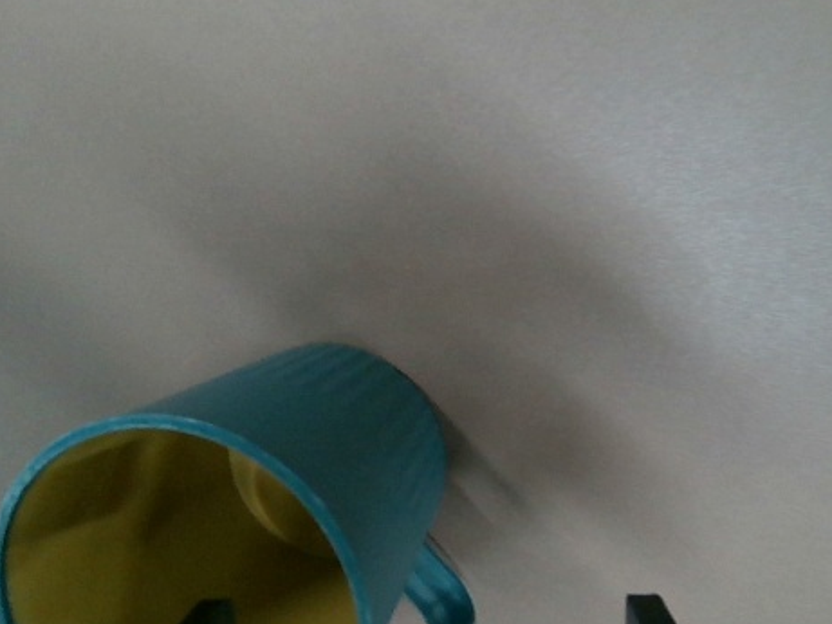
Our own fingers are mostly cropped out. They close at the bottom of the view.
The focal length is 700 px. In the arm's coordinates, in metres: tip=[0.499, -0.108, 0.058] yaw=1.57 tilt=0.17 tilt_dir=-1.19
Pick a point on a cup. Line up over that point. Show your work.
Cup: at (105, 531)
Where the gripper would land: (471, 510)
Error right in the image ≈ -0.087 m
Error up in the image ≈ 0.013 m (measured parallel to the ground, though from here the point appears below the landing spot)
Image right, in the arm's axes = (cos(yaw), sin(yaw)) = (cos(1.57), sin(1.57)) = (0.001, 1.000)
Image up, in the arm's axes = (-sin(yaw), cos(yaw)) = (-1.000, 0.001)
Move = error right × image right + error up × image up = -0.087 × (0.001, 1.000) + 0.013 × (-1.000, 0.001) = (-0.013, -0.087) m
Goal = tip + move = (0.499, -0.108) + (-0.013, -0.087) = (0.486, -0.195) m
Distance to move = √((-0.013)² + (-0.087)²) = 0.088 m
Lined up to begin with (within 0.02 m)? 0.088 ≥ 0.02, so no
